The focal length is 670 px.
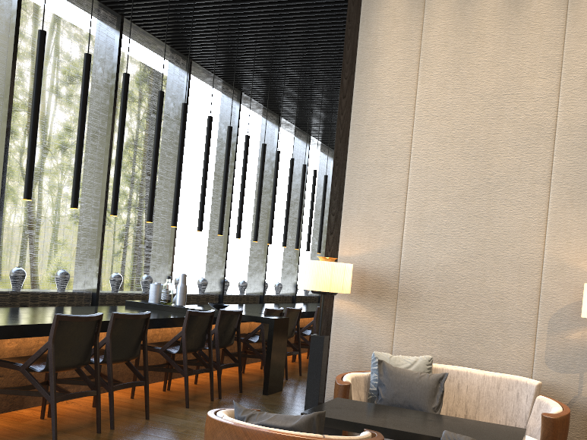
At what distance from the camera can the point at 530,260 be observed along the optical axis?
453cm

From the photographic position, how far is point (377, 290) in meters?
4.90

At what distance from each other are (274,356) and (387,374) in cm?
244

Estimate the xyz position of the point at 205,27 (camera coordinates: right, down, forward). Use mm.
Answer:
(-1017, -2208, 7965)

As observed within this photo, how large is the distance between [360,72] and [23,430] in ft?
11.4

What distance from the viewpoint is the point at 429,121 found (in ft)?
16.1

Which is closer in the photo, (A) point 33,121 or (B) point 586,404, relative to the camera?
(B) point 586,404

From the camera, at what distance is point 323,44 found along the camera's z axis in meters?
8.17

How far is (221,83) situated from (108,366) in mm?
6234

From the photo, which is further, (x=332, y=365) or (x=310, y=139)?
(x=310, y=139)

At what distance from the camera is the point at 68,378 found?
4.88 m

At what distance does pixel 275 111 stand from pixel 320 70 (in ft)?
8.50

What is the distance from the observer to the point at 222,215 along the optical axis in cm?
777

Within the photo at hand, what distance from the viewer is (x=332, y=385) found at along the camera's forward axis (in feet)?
16.2

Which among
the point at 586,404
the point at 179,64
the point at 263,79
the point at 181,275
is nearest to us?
the point at 586,404

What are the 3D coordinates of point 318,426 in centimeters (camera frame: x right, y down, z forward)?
(10, 82, 261)

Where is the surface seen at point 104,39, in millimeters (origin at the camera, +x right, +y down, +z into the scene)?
(-2162, -2059, 7867)

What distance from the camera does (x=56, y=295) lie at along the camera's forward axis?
705 centimetres

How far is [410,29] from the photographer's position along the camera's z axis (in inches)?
198

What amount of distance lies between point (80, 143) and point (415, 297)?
2941mm

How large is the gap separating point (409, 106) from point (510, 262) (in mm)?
1336

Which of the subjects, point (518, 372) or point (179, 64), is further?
point (179, 64)

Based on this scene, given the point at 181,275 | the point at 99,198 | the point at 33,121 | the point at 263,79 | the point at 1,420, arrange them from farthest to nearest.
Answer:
the point at 263,79, the point at 99,198, the point at 181,275, the point at 33,121, the point at 1,420
